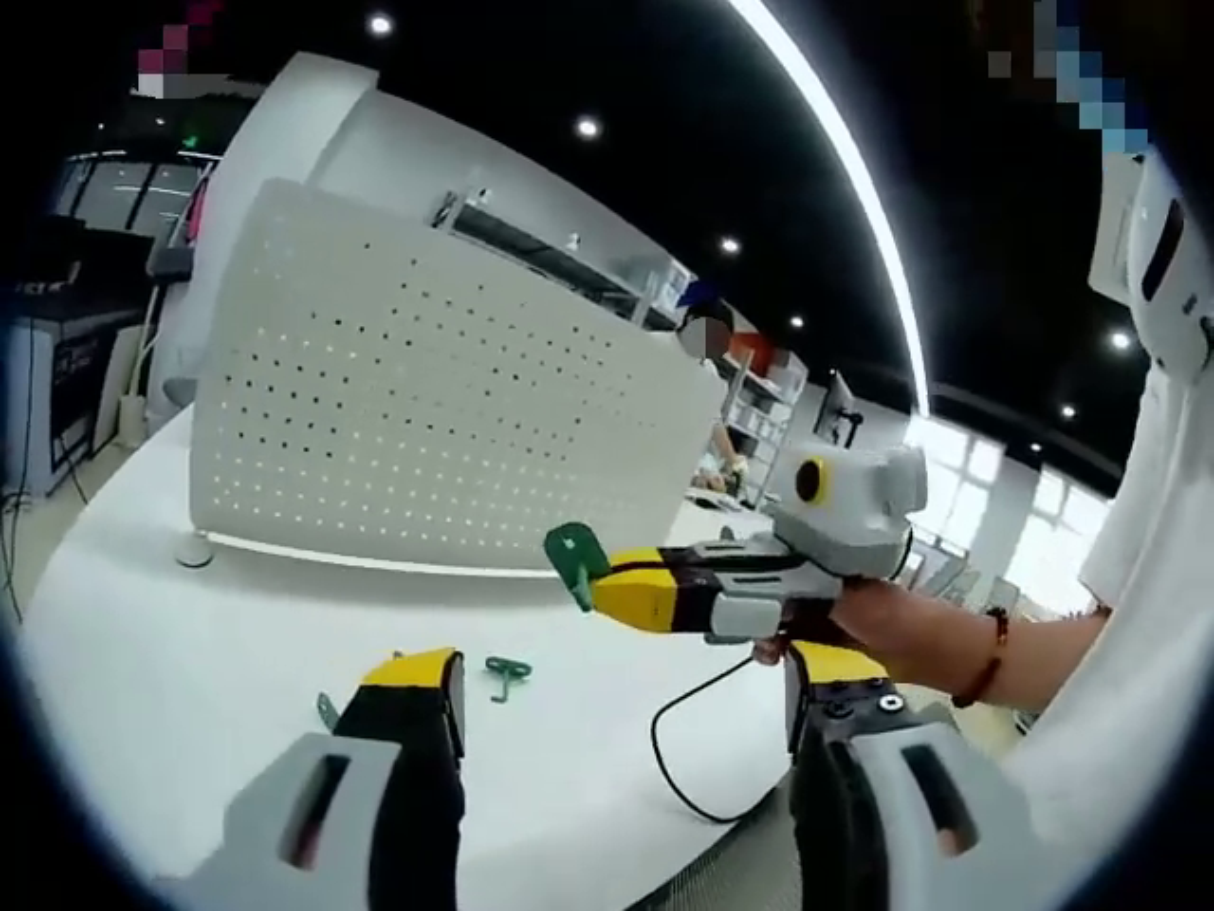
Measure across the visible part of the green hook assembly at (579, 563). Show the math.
Real size ≈ 2.5 cm
Edges: (559, 577), (602, 549)
Apparent size = √((602 − 559)² + (577 − 549)²) = 51 px
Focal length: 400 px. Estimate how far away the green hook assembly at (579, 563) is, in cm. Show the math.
Depth = focal length × real size ÷ apparent size = 400 × 2.5 ÷ 51 = 19.6 cm
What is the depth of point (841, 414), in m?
2.061
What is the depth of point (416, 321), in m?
0.342
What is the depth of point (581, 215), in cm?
282.1
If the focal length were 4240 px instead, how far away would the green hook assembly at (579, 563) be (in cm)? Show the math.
Depth = focal length × real size ÷ apparent size = 4240 × 2.5 ÷ 51 = 207.8 cm
